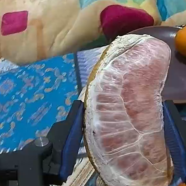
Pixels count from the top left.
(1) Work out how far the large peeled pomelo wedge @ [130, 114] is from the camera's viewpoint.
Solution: approximately 11 centimetres
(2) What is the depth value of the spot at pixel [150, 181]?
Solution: approximately 10 centimetres
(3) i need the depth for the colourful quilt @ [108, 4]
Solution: approximately 48 centimetres
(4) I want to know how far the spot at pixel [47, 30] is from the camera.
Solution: approximately 51 centimetres
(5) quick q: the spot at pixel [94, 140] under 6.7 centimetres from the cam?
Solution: nope
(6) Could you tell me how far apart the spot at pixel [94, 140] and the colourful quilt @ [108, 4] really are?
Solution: approximately 45 centimetres
